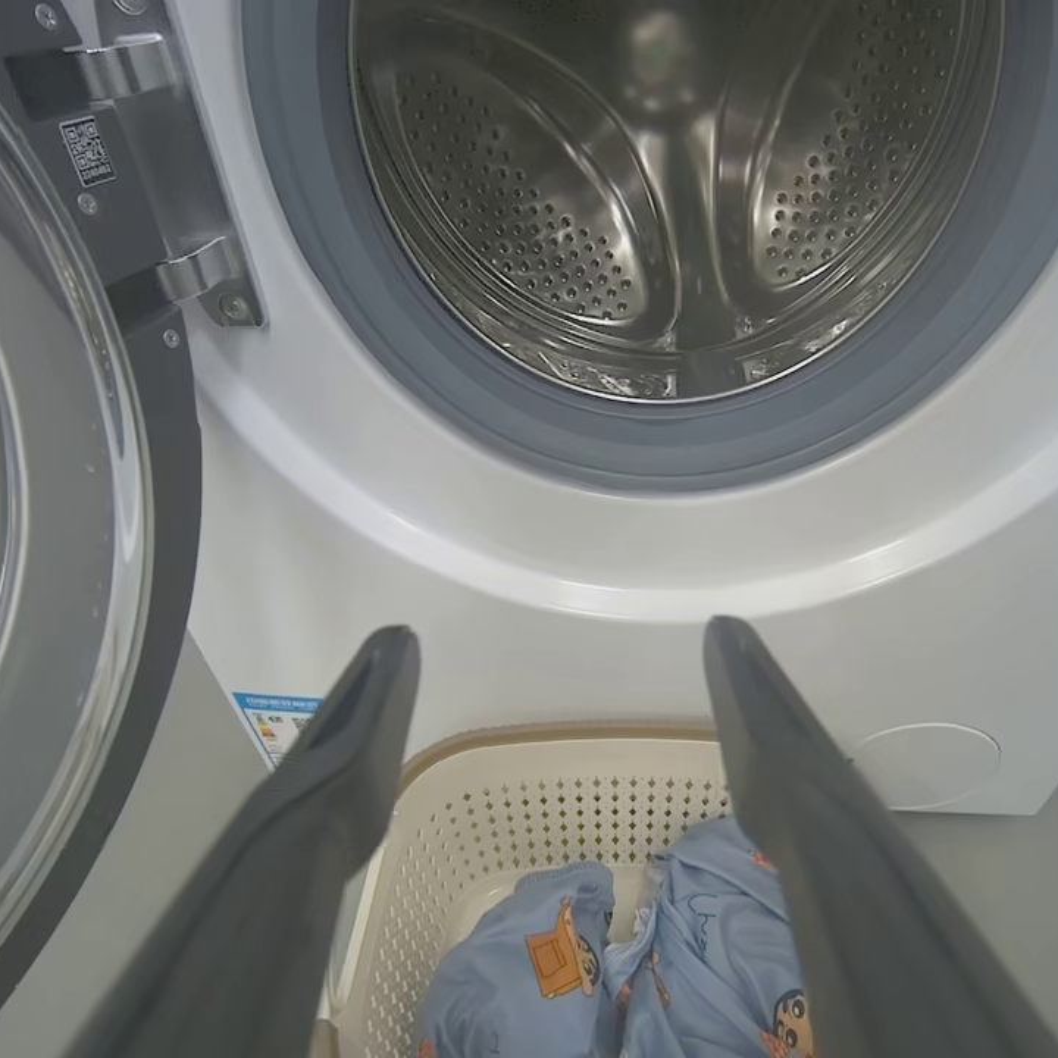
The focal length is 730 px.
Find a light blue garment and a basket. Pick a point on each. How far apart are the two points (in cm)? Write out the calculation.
Light blue garment: pixel (506, 1008), depth ≈ 37.6 cm
Basket: pixel (540, 798), depth ≈ 48.4 cm
Offset across the image ≈ 7.1 cm
Depth offset = 48.4 - 37.6 = 10.8 cm
Distance = √(offset across the image² + depth offset²) = √(7.1² + 10.8²) = 12.9 cm
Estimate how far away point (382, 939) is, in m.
0.40
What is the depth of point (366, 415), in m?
0.37
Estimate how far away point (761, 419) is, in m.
0.37
